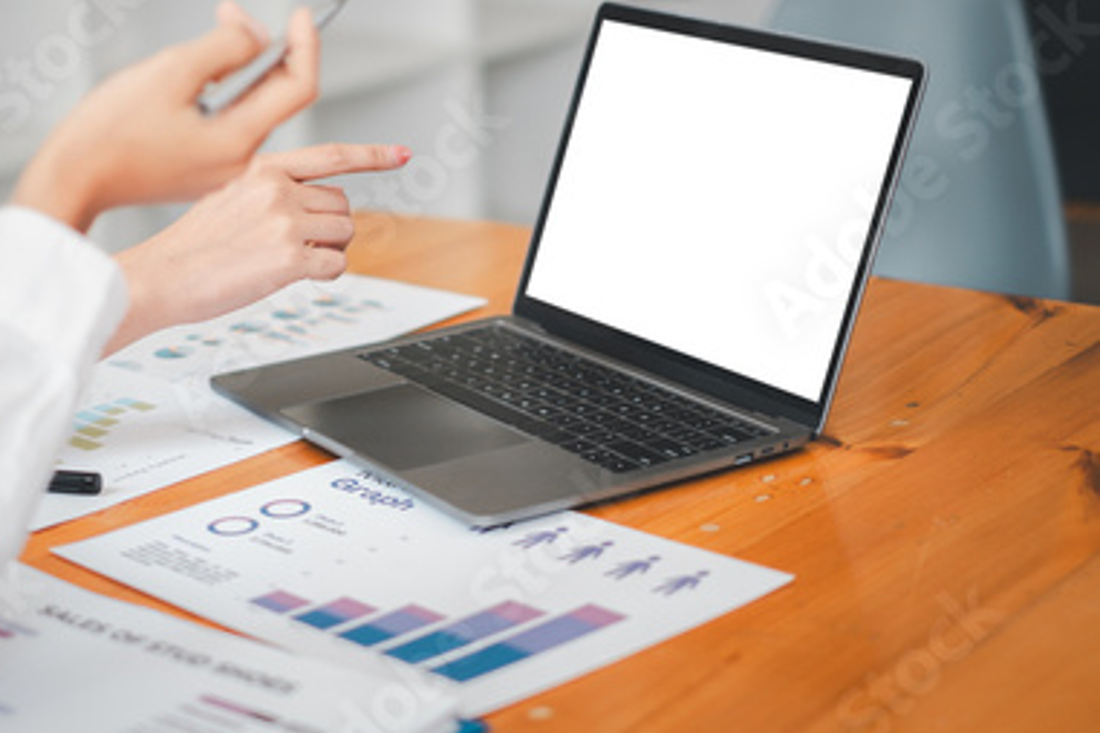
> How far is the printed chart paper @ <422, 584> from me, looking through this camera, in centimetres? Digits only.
131.0
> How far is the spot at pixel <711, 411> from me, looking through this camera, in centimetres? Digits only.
149.8
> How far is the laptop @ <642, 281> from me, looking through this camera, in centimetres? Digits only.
158.0
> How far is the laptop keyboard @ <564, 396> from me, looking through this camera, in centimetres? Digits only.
152.7
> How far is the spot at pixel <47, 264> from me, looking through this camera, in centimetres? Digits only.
117.1
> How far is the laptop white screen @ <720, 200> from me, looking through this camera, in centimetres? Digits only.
154.8
